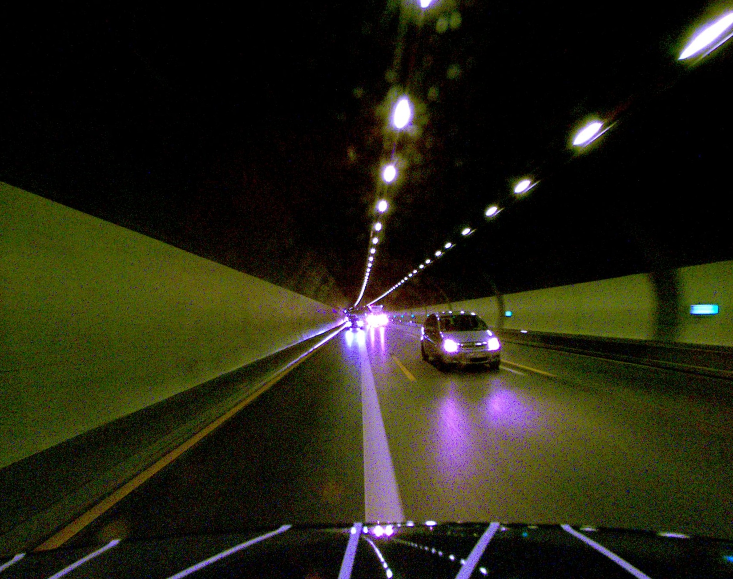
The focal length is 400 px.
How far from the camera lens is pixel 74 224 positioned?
5.41 meters

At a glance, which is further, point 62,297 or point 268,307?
point 268,307

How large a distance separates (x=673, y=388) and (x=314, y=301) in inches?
1080

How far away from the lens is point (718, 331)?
1471cm

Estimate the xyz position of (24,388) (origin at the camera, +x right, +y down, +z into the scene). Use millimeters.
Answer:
(-3950, 1144, 4507)

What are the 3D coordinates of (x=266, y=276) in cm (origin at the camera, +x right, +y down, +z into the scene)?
(-398, -48, 1604)

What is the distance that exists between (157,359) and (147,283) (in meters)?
1.45

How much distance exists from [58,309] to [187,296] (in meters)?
3.93

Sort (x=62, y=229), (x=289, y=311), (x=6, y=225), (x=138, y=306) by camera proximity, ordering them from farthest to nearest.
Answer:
(x=289, y=311)
(x=138, y=306)
(x=62, y=229)
(x=6, y=225)

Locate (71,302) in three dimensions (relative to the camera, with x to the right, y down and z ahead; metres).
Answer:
(-4.06, 0.19, 5.49)

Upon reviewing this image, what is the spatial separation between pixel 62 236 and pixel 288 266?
1351cm

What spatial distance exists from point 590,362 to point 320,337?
2112 cm

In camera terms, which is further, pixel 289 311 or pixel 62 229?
pixel 289 311

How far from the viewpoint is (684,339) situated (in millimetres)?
16033

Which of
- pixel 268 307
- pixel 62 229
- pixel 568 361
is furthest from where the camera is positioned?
pixel 268 307

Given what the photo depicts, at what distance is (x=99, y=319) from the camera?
606 cm

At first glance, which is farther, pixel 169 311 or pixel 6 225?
pixel 169 311

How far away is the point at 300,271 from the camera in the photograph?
72.6ft

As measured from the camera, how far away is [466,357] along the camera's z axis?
39.8 ft

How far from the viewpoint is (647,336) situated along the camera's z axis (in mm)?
18130

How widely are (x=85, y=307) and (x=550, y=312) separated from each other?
2742 centimetres

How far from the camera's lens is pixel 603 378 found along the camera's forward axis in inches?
371

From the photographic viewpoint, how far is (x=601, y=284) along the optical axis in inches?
856
